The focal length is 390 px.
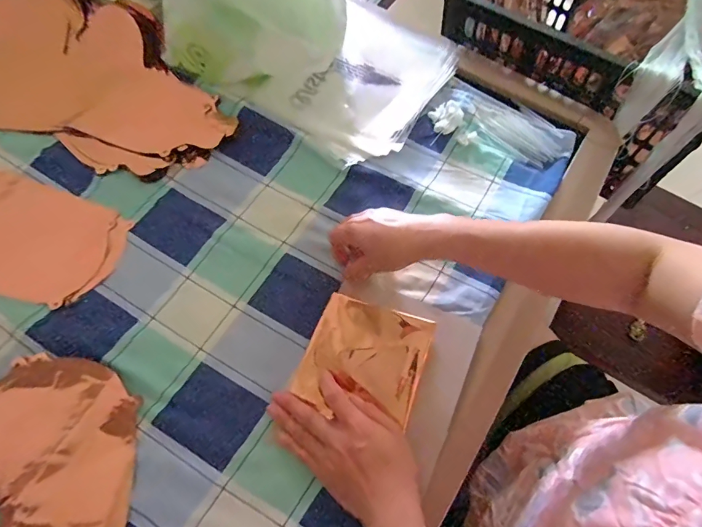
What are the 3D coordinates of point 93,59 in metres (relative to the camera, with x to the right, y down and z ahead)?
(-0.370, -0.297, 0.624)

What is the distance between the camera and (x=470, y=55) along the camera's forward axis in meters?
0.598

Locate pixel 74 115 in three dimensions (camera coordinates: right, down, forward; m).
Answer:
(-0.369, -0.200, 0.582)

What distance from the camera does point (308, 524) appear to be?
1.220 feet

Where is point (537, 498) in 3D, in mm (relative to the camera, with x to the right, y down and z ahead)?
(191, 240, 383)

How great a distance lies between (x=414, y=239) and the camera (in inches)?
14.42

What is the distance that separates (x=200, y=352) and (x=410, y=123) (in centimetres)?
37.5

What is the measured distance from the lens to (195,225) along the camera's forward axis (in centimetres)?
50.6

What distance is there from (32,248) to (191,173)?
7.54 inches

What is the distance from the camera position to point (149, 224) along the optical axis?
51.3 cm

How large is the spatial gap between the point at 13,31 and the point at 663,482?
0.972m

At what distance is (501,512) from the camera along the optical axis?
0.422 meters

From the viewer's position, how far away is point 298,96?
0.607m

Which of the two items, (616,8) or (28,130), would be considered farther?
(616,8)

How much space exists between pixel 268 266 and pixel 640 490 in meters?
0.402

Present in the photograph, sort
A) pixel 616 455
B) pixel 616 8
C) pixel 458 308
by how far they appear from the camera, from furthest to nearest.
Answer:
pixel 616 8 > pixel 458 308 > pixel 616 455

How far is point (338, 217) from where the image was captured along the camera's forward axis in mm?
490

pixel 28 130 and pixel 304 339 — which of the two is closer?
pixel 304 339

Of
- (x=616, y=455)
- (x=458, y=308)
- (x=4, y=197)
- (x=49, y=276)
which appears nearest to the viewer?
(x=616, y=455)

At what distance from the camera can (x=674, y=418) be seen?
27.8cm

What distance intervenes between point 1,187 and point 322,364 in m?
0.471

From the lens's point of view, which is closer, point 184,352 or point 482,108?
point 184,352

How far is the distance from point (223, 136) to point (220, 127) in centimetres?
1.6
